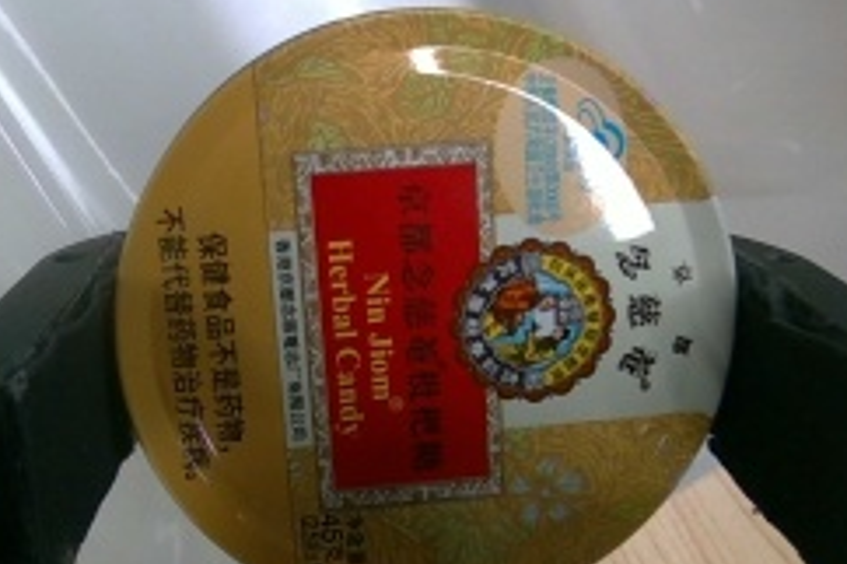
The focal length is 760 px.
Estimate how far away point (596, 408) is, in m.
0.086
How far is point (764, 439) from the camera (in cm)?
8.3
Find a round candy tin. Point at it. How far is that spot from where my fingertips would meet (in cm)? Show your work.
Where the fingertips would meet: at (411, 296), depth ≈ 11.2 cm
Round candy tin: at (428, 282), depth ≈ 8.2 cm
Ahead = object depth - fingertip depth = 8.2 - 11.2 = -3.0 cm
Right of the fingertips ≈ -0.1 cm
Down from the fingertips ≈ -0.4 cm
Straight-line distance = √(ahead² + right² + down²) = √((-3.0)² + (-0.1)² + (-0.4)²) = 3.0 cm
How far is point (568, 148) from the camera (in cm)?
8.1
